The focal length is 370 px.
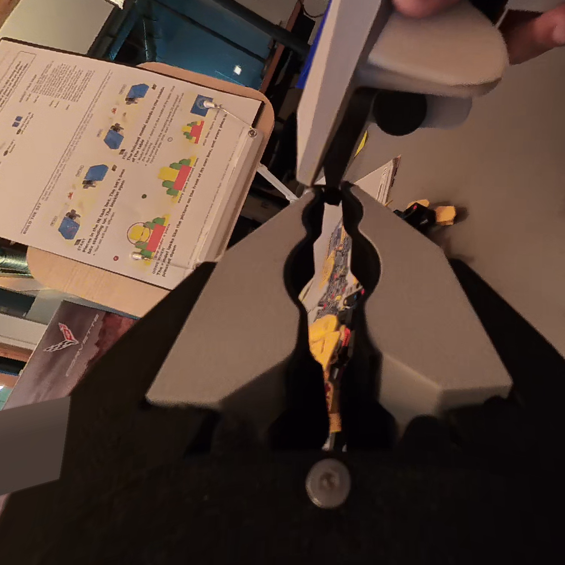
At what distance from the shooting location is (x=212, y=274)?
9.5 centimetres

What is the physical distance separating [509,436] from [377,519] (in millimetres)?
26

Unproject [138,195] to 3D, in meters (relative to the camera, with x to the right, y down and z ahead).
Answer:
(-0.185, -0.123, 0.513)

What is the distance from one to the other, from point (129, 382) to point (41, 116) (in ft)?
2.063

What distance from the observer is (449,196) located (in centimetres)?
24.8

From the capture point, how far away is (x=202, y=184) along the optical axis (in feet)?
1.640

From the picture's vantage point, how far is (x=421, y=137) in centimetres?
31.6

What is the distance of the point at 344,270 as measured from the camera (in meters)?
0.384

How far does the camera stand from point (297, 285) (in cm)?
9.6

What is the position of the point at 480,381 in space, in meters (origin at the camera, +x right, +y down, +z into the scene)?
(0.036, 0.017, 0.066)

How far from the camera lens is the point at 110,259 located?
1.666 feet

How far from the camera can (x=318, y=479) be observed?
0.056m

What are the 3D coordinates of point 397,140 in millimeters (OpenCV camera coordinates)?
(124, -155, 365)

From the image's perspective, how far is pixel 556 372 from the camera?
0.065m

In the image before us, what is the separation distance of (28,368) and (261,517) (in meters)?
0.509
